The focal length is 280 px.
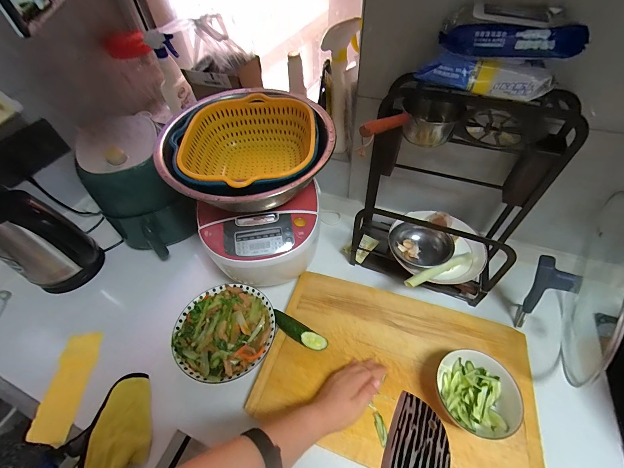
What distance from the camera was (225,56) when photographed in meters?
0.692

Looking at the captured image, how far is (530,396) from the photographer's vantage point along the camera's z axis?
0.492 m

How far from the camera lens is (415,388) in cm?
51.0

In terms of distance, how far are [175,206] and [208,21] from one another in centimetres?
43.6

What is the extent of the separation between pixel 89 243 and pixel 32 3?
51.2 cm

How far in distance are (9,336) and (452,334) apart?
1.027 metres

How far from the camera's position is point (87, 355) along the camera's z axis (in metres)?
0.581

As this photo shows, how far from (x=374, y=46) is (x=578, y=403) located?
0.759 metres

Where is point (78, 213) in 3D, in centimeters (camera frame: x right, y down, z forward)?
(-67.1, -6.0, 80.6)

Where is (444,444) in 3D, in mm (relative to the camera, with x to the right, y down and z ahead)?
(205, 326, 434)

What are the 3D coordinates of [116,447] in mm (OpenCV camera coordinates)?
(-334, 365, 478)

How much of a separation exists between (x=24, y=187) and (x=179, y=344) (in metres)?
0.564

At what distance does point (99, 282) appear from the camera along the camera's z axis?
74.1 cm

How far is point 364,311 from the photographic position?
60.4cm

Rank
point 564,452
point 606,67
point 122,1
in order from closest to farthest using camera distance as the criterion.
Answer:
1. point 564,452
2. point 606,67
3. point 122,1

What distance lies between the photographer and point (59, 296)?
0.718m

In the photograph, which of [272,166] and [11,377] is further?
[11,377]

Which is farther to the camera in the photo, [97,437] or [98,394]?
[98,394]

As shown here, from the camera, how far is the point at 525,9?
0.386 metres

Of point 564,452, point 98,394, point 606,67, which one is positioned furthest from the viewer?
point 98,394

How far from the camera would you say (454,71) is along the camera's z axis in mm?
398

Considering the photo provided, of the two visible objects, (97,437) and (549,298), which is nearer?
(97,437)

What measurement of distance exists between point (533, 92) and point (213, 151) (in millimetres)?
542
